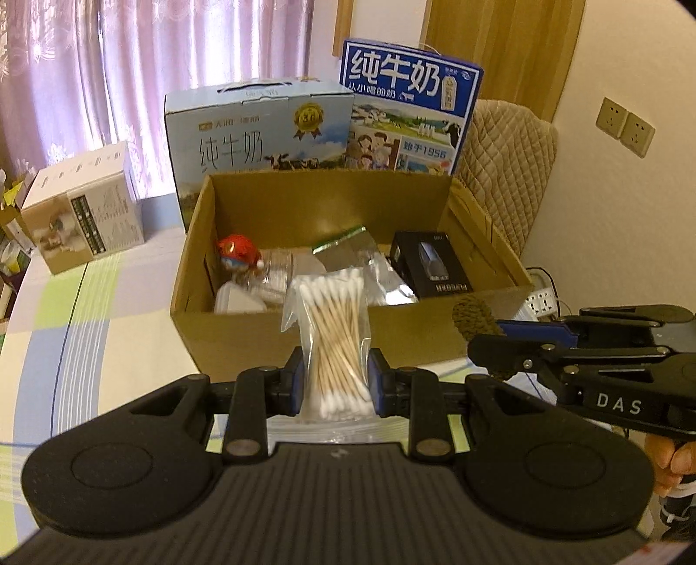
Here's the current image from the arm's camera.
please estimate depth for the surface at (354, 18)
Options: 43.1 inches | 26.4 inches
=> 26.4 inches
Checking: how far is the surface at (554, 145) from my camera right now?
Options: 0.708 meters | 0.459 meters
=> 0.708 meters
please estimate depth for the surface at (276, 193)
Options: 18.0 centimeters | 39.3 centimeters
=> 39.3 centimeters
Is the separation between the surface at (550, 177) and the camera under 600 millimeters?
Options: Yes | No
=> No
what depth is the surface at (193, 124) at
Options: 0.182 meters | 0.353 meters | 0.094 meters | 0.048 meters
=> 0.353 meters
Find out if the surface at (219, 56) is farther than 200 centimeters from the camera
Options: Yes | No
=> No
